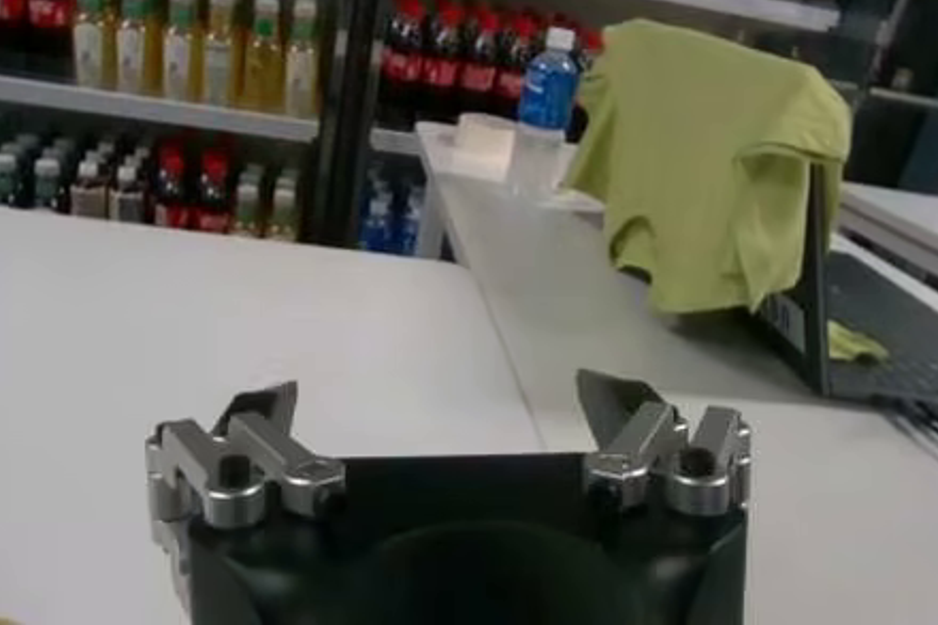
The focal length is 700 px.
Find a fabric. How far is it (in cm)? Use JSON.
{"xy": [719, 118], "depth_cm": 51.2}
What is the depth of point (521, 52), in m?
1.315
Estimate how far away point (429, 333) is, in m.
0.514
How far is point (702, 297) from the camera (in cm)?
51.2
